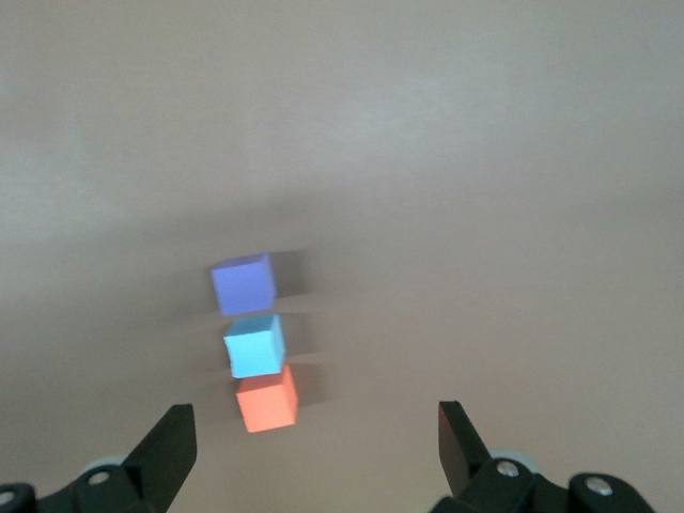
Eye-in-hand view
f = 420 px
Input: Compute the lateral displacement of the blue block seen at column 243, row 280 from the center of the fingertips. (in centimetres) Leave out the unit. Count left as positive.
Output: 10.8
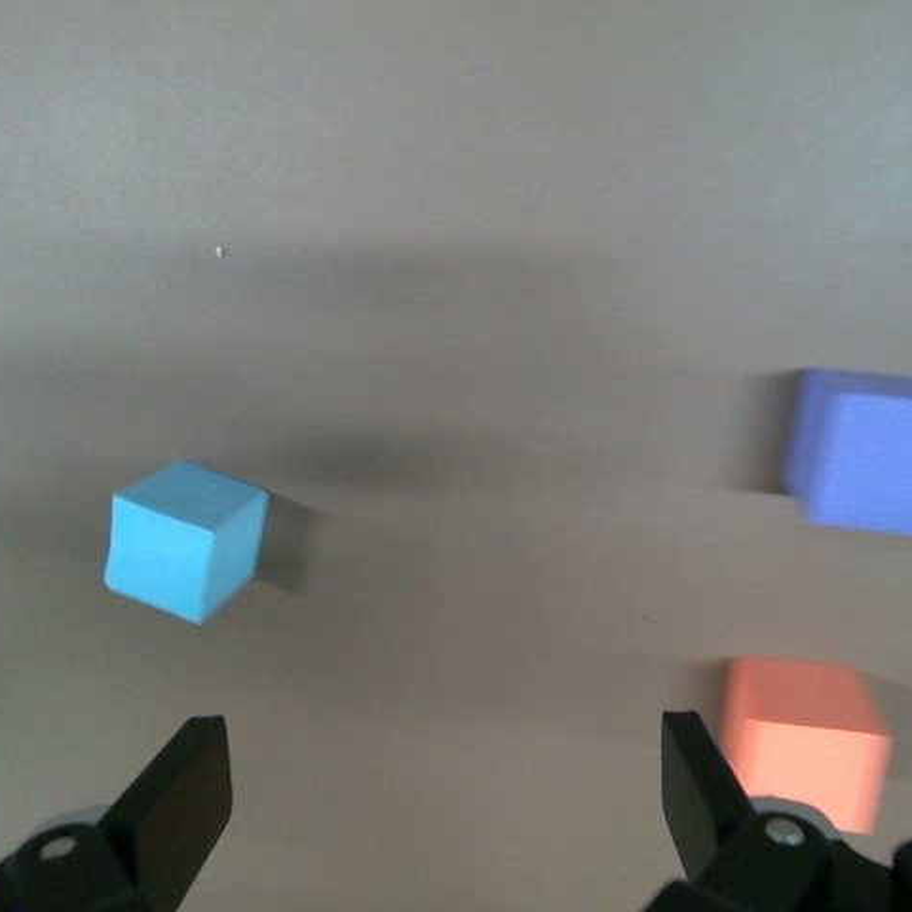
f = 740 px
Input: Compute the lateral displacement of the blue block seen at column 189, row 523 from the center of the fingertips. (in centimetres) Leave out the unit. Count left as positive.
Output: 15.1
